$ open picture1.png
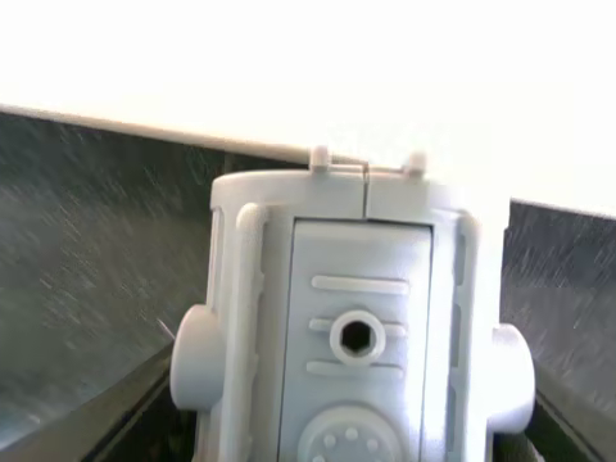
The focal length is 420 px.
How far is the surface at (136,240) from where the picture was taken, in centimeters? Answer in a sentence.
The distance from the camera to the surface at (136,240) comes out to 21.4 cm.

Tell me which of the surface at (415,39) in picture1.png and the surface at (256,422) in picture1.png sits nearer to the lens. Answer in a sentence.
Of the surface at (415,39) in picture1.png and the surface at (256,422) in picture1.png, nearest the camera position is the surface at (256,422) in picture1.png.

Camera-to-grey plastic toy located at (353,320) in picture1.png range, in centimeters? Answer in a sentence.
Looking through the camera, the grey plastic toy located at (353,320) in picture1.png is about 6.3 cm away.

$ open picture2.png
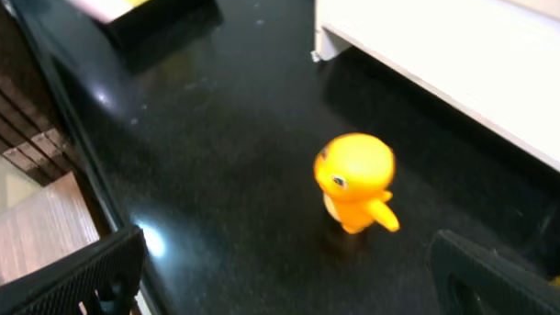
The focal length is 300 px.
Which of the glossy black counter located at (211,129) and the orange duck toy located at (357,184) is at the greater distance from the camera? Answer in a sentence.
Of the glossy black counter located at (211,129) and the orange duck toy located at (357,184), the one with the larger depth is the glossy black counter.

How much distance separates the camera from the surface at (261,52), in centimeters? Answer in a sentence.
The distance from the camera to the surface at (261,52) comes out to 56.5 cm.

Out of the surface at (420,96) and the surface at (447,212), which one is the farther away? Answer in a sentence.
Looking at the surface at (420,96) and the surface at (447,212), the one further back is the surface at (420,96).

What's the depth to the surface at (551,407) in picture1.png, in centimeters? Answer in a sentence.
The distance from the camera to the surface at (551,407) in picture1.png is 6.3 cm.

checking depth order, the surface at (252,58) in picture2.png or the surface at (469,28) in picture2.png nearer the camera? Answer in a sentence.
Measured from the camera, the closer of the surface at (252,58) in picture2.png and the surface at (469,28) in picture2.png is the surface at (469,28) in picture2.png.

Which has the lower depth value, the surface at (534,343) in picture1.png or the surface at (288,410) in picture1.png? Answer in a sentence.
Between the surface at (288,410) in picture1.png and the surface at (534,343) in picture1.png, the nearer to the camera turns out to be the surface at (288,410) in picture1.png.

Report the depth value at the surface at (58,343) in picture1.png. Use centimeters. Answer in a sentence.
Judging by eye, the surface at (58,343) in picture1.png is 20.2 cm from the camera.

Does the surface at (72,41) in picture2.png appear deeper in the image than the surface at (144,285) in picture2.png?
yes

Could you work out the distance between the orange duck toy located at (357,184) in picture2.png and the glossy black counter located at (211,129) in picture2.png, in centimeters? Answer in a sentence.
The glossy black counter located at (211,129) in picture2.png lies at a distance from the orange duck toy located at (357,184) in picture2.png of about 27.6 cm.

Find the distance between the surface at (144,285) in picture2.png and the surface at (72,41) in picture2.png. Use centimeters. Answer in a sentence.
The surface at (72,41) in picture2.png lies at a distance from the surface at (144,285) in picture2.png of about 59.2 cm.

